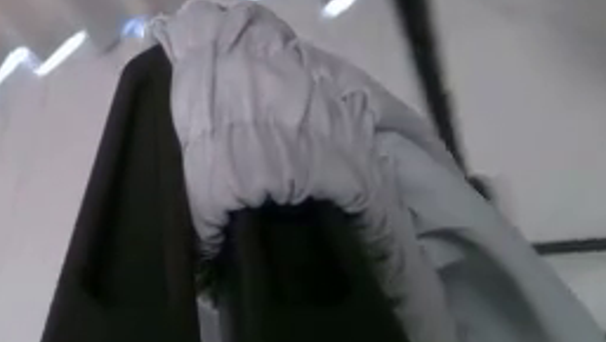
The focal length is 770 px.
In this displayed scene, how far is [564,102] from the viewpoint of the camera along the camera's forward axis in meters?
1.43

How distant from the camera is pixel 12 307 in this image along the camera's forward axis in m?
1.48

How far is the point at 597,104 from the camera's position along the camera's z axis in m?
1.41

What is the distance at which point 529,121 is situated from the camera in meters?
1.43

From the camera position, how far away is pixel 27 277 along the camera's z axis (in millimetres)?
1509

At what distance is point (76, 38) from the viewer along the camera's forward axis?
1.79 metres

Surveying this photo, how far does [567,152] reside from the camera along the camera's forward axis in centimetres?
138.1
